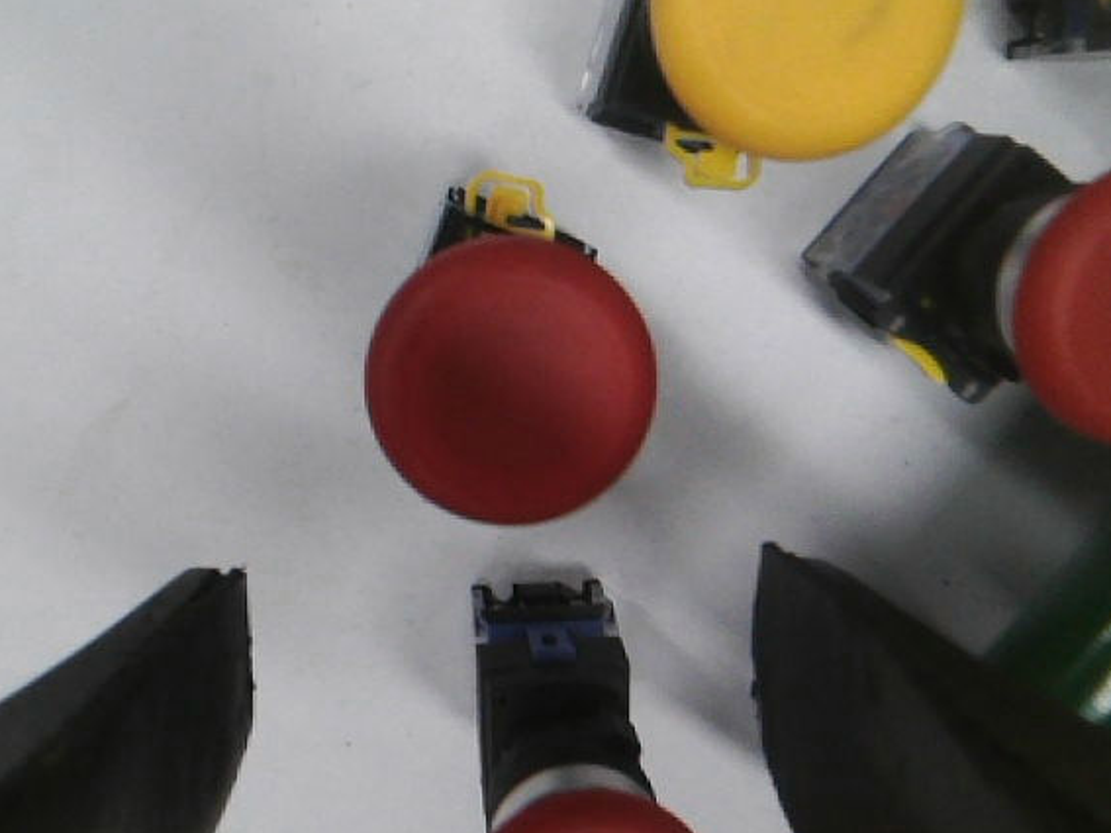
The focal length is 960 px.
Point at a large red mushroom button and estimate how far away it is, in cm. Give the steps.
Location: (512, 377)
Edge pixels: (394, 294), (646, 434)
Size in pixels = √((646 - 394)² + (434 - 294)²) = 288 px
True size ≈ 3.8 cm
Depth = focal length · true size / size in pixels = 960 · 3.8 / 288 = 12.7 cm
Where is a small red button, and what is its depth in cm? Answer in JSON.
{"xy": [563, 802], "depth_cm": 14.4}
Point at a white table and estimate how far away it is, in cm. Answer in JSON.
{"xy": [106, 275], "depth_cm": 19.2}
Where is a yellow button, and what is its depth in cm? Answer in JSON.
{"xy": [806, 53], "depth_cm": 11.7}
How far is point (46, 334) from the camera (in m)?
0.194
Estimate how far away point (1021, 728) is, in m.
0.077
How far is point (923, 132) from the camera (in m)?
0.191
